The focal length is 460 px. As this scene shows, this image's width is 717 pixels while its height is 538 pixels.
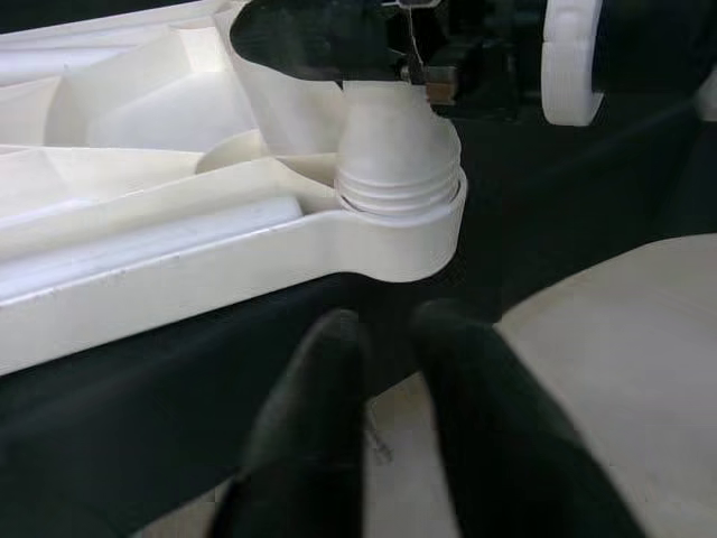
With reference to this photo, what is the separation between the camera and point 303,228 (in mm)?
160

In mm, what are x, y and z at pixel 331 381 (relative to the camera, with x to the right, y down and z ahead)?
(-6, 18, 74)

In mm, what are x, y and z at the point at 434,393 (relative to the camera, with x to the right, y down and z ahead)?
(11, 19, 71)

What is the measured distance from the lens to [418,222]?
0.552 feet

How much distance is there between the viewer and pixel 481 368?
7.0 centimetres

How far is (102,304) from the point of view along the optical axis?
0.473 ft

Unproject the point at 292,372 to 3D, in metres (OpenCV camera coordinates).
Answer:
(-0.012, 0.018, 0.079)

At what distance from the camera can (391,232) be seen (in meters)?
0.169

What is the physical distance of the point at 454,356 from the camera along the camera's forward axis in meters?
0.073

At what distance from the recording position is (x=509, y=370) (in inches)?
2.76

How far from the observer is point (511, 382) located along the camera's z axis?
0.067m

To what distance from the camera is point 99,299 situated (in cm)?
14.2

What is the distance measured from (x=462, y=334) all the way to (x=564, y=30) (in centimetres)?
7.0
